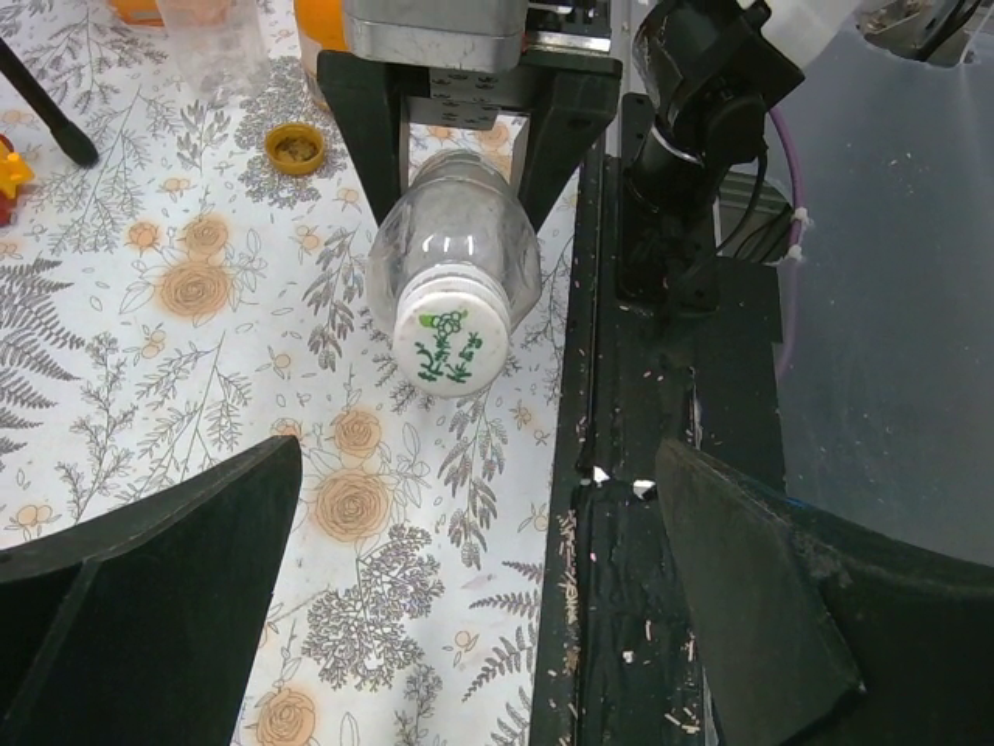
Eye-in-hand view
<question>Suppose a sound pulse were emitted from the camera. Which would it hit later, the white cap @ (446, 347) or the yellowish loose cap @ (297, 148)?</question>
<answer>the yellowish loose cap</answer>
<question>Would the yellowish loose cap @ (297, 148) take up less of the picture if it were relocated to the white cap @ (446, 347)'s position?</question>
<answer>no</answer>
<question>Would cropping away the left half of the photo leave the yellowish loose cap @ (297, 148) in it?</question>
<answer>no</answer>
<question>Would you agree or disagree that, from the camera's view, the yellowish loose cap @ (297, 148) is not on the gripper's left?</question>
<answer>disagree</answer>
